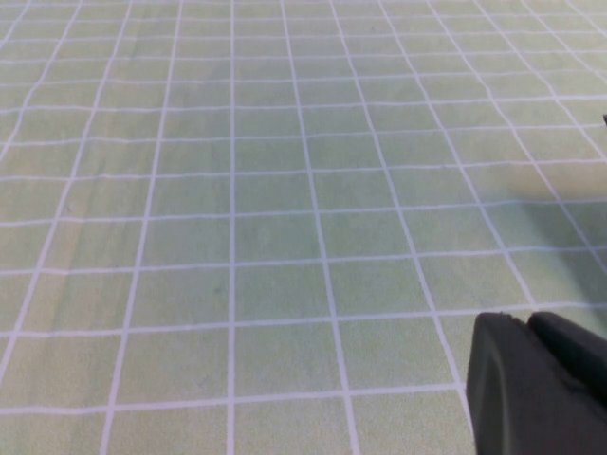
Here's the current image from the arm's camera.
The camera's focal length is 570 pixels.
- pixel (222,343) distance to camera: 27 centimetres
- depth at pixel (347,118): 42 centimetres
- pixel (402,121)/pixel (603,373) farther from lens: pixel (402,121)
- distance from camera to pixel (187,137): 40 centimetres
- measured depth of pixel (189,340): 27 centimetres
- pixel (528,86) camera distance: 46 centimetres
